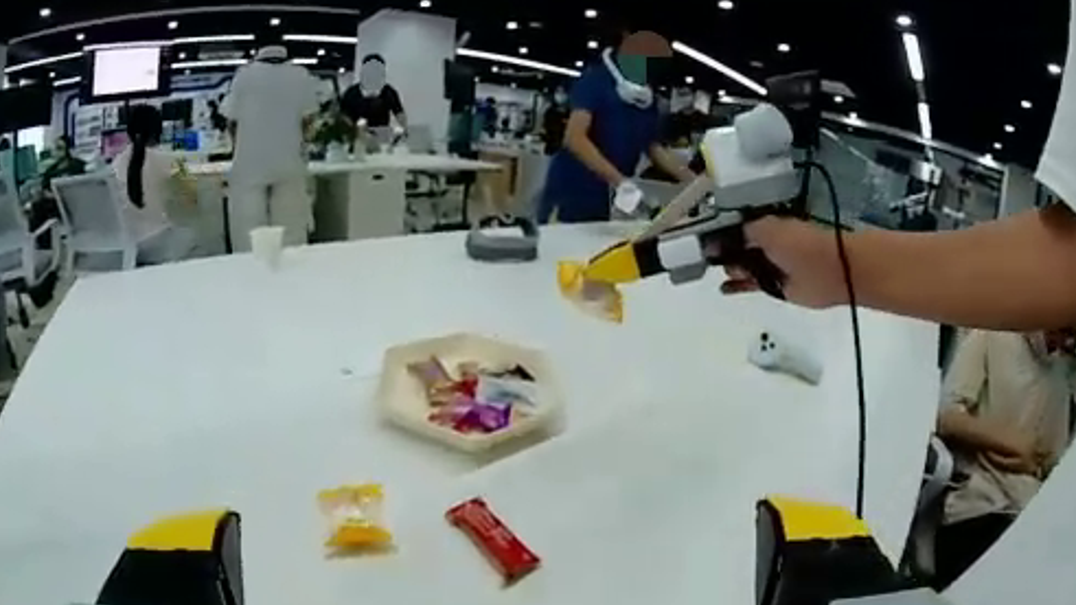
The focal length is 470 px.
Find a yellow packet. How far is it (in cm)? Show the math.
Pixel: (592, 294)
Opposite edges: (557, 269), (624, 315)
Size in the image = √((624 − 557)² + (315 − 269)²) = 81 px
Actual size ≈ 7.0 cm
Depth = focal length × actual size / size in the image = 470 × 7.0 / 81 = 40.6 cm
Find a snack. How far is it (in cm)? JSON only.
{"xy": [494, 540], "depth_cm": 31.5}
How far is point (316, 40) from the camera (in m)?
5.439
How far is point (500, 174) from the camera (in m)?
4.353
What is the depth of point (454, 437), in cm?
41.5
